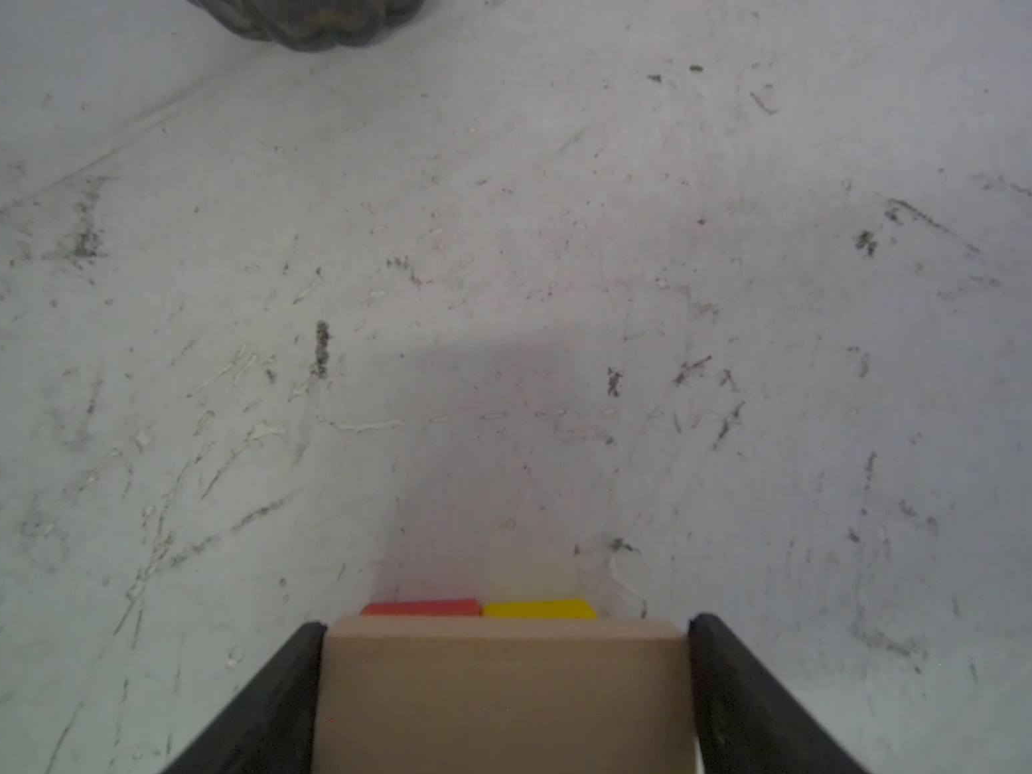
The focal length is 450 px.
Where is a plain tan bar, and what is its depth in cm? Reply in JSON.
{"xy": [455, 701], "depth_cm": 8.3}
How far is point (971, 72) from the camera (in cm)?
15.9
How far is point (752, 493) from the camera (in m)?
0.129
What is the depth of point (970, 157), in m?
0.153
